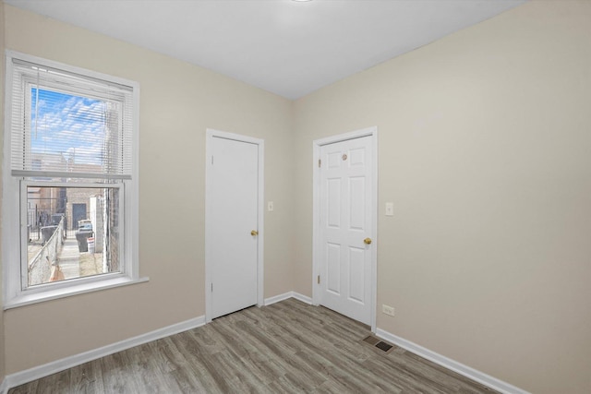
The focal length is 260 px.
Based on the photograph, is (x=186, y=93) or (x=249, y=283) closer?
(x=186, y=93)

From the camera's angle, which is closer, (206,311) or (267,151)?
(206,311)

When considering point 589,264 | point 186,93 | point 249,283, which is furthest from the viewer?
point 249,283

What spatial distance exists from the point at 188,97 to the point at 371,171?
2.05 m

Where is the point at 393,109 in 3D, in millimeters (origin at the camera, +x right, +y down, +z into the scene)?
(960, -856, 2510)

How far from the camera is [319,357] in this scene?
2.22 m

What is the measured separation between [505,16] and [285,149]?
246cm

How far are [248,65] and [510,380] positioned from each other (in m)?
3.48

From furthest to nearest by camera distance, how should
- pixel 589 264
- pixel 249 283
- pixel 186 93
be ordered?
1. pixel 249 283
2. pixel 186 93
3. pixel 589 264

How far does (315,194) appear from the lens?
10.8 feet

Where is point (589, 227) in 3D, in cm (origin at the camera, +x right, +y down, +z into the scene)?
(178, 18, 156)

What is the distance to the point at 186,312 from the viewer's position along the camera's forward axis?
2.66m

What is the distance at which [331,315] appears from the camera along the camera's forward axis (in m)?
3.01

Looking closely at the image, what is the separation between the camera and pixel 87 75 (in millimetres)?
2125

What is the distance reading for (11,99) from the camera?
6.04ft

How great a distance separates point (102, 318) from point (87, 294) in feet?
0.81

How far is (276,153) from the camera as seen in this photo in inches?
136

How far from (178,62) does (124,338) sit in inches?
105

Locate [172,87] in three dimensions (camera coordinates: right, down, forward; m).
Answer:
(-1.23, -1.10, 2.56)

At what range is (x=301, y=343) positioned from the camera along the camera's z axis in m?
2.43

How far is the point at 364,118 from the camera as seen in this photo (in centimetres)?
277

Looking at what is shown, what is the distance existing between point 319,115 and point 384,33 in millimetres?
1247

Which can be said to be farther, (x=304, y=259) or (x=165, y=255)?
(x=304, y=259)
